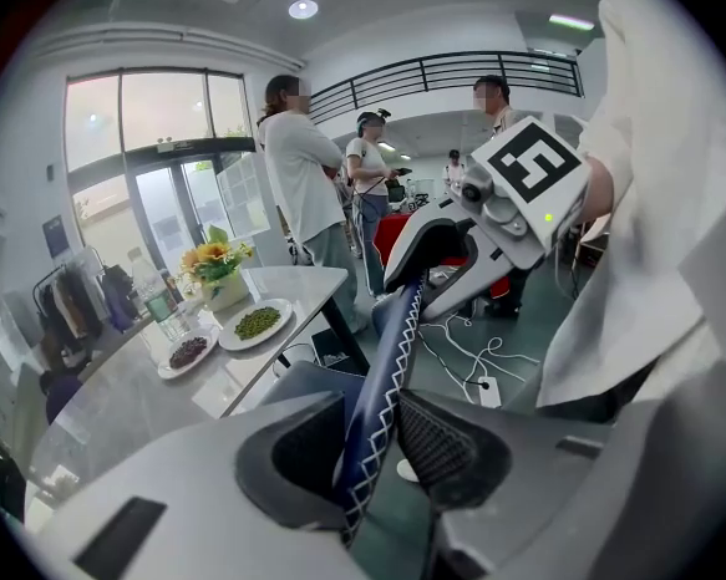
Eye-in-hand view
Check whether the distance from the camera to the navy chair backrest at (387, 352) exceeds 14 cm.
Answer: nope
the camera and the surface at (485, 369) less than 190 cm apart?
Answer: yep
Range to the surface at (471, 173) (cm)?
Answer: 12.1 cm
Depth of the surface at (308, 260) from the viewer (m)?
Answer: 3.173 m
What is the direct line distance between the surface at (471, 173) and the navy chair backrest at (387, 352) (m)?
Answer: 0.148 m
